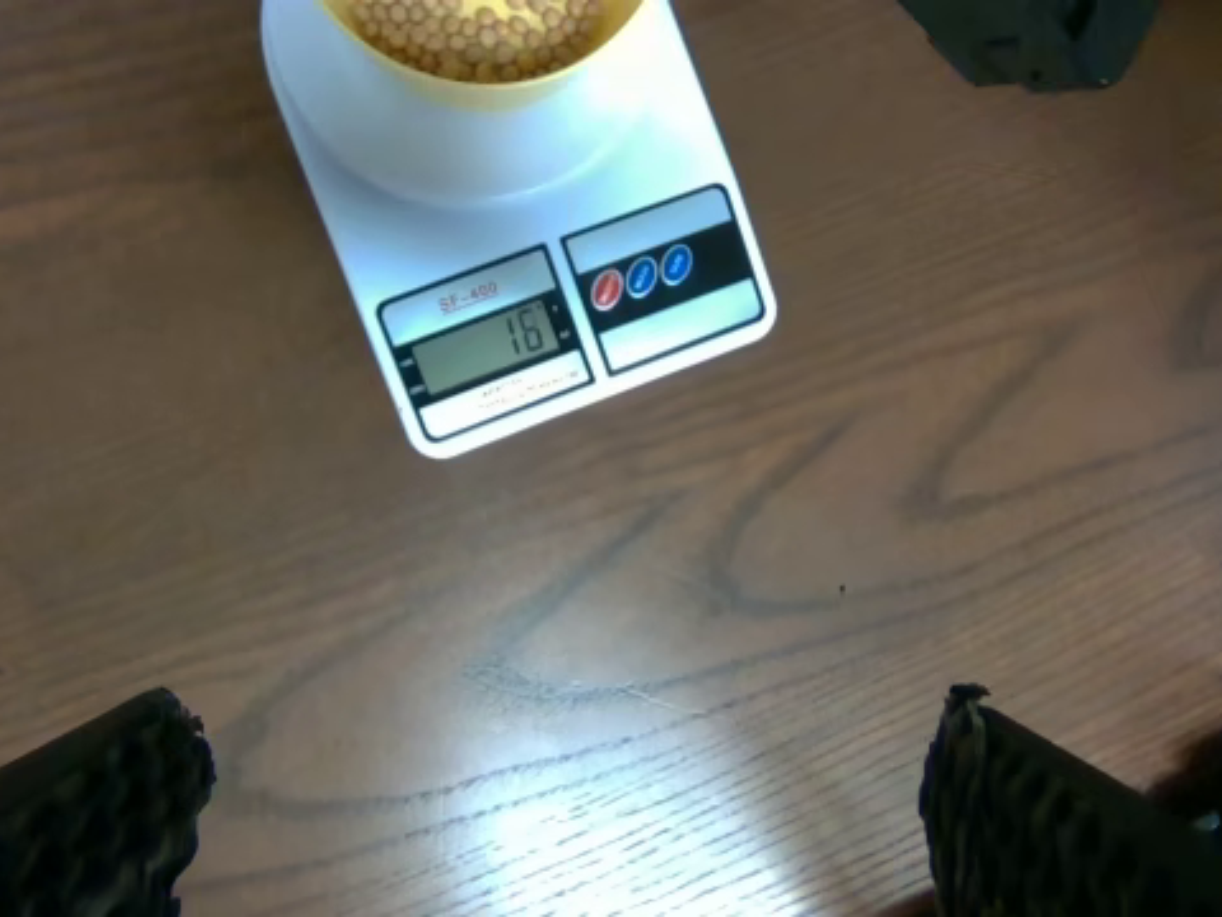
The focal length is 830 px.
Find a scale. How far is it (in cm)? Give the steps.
Pixel: (535, 220)
Opposite edges: (332, 239), (704, 98)
Span in pixels = √((704 − 332)² + (239 − 98)²) = 398 px
Real span ≈ 15.0 cm
Distance = focal length × real span / span in pixels = 830 × 15.0 / 398 = 31.3 cm
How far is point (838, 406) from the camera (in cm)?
34.2
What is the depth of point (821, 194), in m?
0.343
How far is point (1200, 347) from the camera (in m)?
0.360
